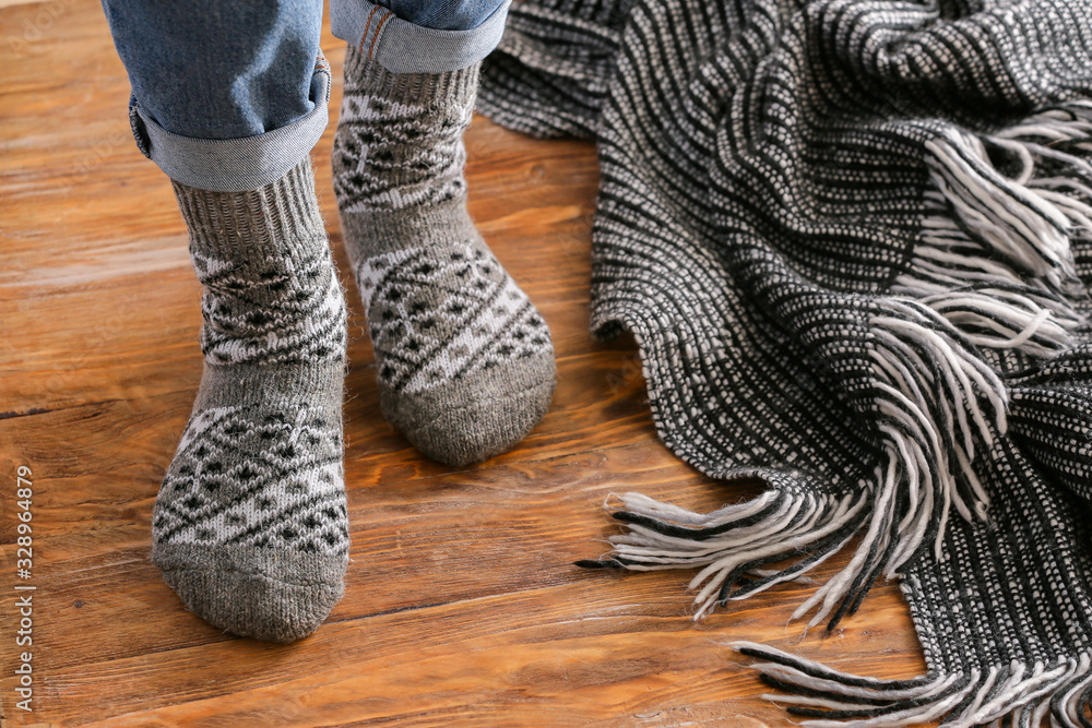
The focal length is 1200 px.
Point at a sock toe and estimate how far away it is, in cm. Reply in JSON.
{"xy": [253, 589], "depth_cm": 77.2}
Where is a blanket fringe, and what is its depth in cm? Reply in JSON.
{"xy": [734, 540], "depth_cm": 84.3}
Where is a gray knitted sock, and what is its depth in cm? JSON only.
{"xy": [260, 419], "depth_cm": 82.3}
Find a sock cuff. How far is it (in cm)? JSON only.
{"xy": [256, 218], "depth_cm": 76.0}
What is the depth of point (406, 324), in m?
0.90
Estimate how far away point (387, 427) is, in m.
0.92
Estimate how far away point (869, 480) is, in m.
0.87
